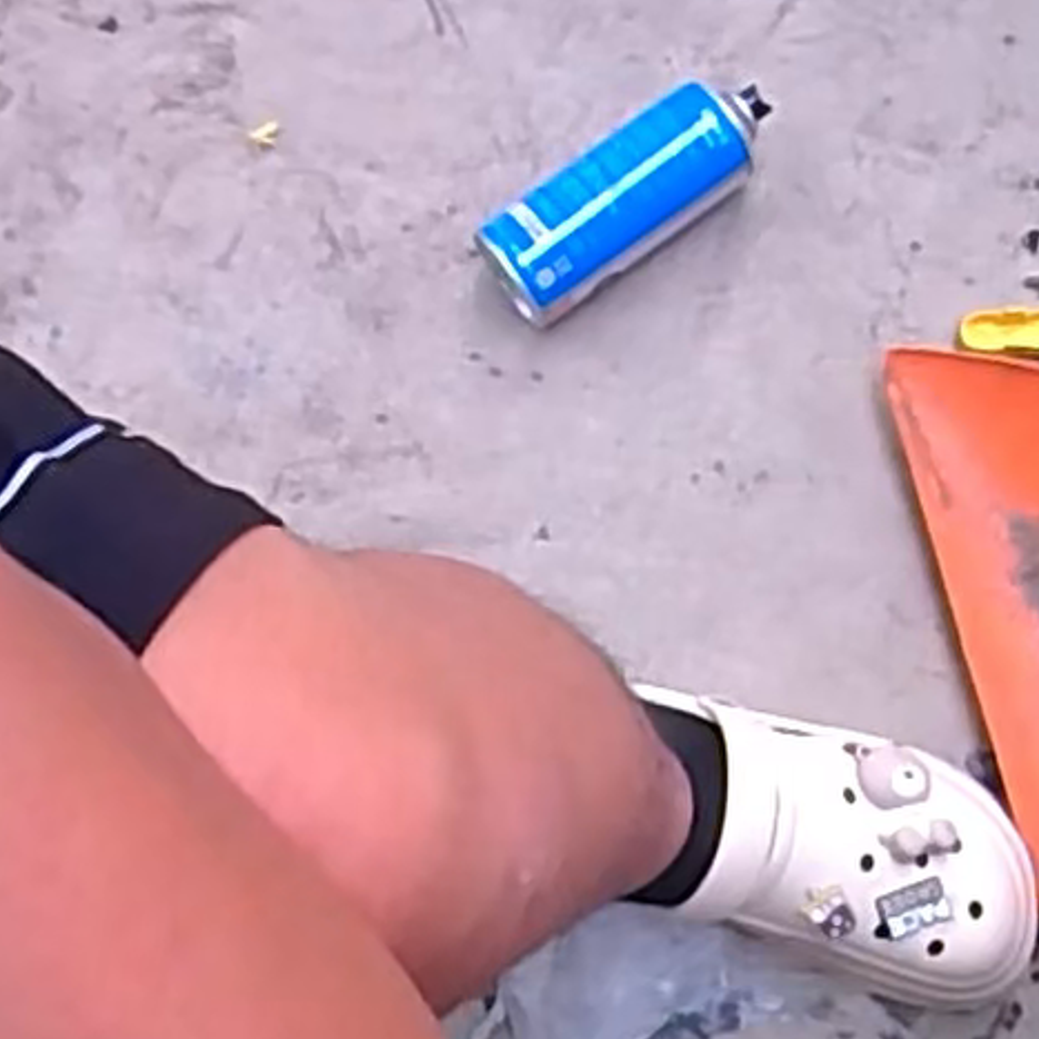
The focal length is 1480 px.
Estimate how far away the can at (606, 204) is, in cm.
82.8
